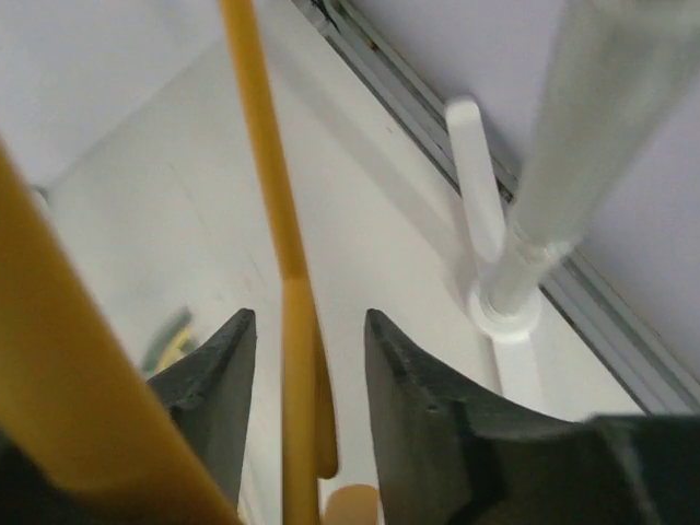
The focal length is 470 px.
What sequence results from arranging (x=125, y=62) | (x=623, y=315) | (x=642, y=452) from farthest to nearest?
(x=125, y=62), (x=623, y=315), (x=642, y=452)

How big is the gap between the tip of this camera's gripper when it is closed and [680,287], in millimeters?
297

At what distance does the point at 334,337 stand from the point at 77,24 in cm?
39.0

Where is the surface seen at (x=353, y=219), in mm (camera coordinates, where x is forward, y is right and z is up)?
(458, 2, 42)

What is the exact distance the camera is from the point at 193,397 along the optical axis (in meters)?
0.077

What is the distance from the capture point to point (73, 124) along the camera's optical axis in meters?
0.518

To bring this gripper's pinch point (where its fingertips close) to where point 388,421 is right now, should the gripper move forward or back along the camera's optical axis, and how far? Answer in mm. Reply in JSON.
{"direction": "back", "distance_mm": 48}

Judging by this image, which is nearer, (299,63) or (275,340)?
(275,340)

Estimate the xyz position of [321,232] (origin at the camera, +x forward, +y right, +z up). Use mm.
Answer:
(463, -30, 29)

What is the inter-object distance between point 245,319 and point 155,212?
43.6 centimetres

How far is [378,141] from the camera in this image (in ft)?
1.538

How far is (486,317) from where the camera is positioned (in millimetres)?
386

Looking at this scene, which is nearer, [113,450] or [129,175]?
[113,450]

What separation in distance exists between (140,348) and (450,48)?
1.375 ft

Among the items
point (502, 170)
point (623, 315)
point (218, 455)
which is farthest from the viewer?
point (502, 170)

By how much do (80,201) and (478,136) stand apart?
0.458 m

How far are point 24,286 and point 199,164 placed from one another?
50.9 centimetres

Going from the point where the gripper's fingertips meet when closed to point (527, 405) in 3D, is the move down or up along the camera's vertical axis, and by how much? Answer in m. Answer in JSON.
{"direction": "down", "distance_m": 0.094}

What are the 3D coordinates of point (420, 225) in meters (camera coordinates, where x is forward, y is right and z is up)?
(0.441, 0.064, 0.034)

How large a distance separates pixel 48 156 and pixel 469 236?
48.5 cm

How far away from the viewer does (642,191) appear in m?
0.300

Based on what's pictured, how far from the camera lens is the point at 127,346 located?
49.0 centimetres

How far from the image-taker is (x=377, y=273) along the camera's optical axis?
0.441m

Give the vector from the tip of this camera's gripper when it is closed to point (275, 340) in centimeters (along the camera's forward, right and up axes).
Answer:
(30.2, -6.0, -5.8)

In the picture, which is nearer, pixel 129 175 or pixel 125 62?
pixel 125 62

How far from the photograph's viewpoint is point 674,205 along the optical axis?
28.0cm

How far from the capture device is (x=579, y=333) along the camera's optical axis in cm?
40.1
